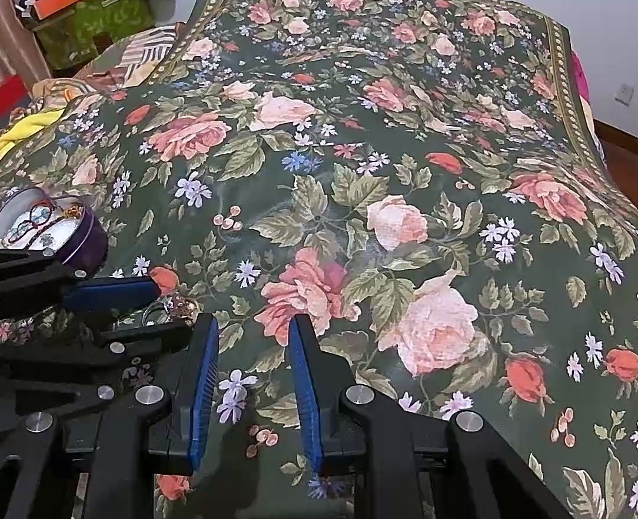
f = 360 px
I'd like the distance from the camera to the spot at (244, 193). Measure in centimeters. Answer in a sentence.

From the viewpoint of this photo, the spot at (244, 193) is 21.7 cm away.

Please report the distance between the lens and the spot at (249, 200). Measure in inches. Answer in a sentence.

The distance from the camera to the spot at (249, 200) is 8.5 in.

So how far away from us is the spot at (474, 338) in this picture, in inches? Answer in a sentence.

The camera is separated from the spot at (474, 338) by 5.5 in.

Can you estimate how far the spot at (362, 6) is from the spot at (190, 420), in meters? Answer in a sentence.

The direct distance between the spot at (190, 420) and the spot at (362, 6) works out to 0.714 m.

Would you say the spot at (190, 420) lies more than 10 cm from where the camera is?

no

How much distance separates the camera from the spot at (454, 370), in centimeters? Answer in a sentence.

The spot at (454, 370) appears at a camera distance of 13.2 cm.

